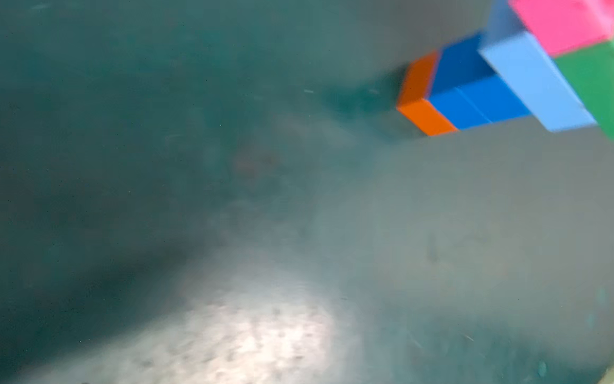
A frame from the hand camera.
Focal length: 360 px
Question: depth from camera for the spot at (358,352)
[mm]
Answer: 189 mm

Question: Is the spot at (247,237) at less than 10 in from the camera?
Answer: yes

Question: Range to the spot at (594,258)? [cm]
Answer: 34.8 cm

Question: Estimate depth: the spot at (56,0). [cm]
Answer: 12.1 cm

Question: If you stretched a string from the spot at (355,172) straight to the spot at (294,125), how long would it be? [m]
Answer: 0.043 m

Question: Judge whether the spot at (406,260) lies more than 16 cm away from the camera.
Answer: yes

